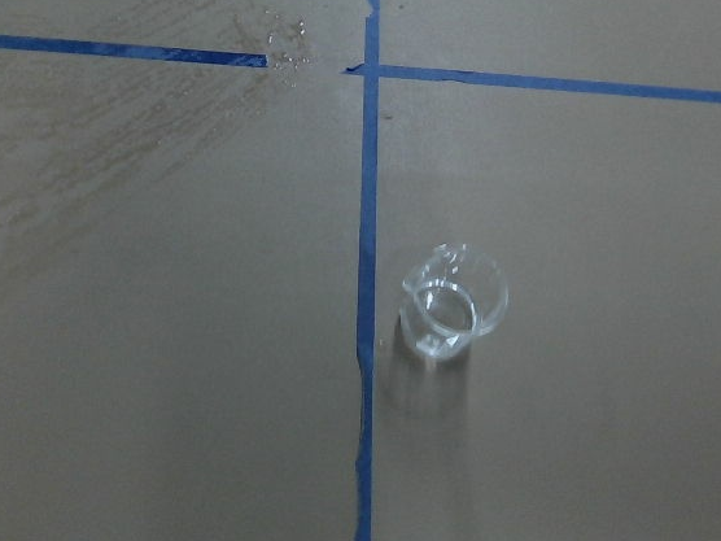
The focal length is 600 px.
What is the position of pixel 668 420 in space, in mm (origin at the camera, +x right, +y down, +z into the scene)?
(180, 88, 344)

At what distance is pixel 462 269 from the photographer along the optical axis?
1.200 feet

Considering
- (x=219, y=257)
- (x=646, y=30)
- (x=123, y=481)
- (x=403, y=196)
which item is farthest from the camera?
(x=646, y=30)

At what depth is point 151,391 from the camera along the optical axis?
327 mm

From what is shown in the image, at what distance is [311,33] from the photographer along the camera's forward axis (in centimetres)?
41.8

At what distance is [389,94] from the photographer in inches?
15.98

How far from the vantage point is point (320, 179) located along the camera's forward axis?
379 mm

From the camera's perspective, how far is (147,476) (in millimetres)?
312

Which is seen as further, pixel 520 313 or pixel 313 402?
pixel 520 313

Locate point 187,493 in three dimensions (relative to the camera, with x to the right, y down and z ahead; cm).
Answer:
(-8.9, 11.5, 31.1)

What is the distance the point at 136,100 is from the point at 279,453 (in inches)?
9.38

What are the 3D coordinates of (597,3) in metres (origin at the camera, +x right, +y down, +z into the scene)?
(0.180, -0.203, 0.450)

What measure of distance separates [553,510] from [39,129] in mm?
376

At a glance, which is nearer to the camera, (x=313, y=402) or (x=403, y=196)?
(x=313, y=402)

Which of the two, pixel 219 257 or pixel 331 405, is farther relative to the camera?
pixel 219 257

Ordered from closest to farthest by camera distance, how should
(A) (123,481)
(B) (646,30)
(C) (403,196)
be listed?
(A) (123,481), (C) (403,196), (B) (646,30)

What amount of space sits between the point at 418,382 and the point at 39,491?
20.3 cm

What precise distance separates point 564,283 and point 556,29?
0.20 m

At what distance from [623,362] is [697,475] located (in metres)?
0.07

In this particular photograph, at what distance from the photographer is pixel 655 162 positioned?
40.5 cm

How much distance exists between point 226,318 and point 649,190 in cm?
28.7

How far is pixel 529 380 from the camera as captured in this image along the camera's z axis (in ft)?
1.13

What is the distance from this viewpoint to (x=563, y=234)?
380 millimetres
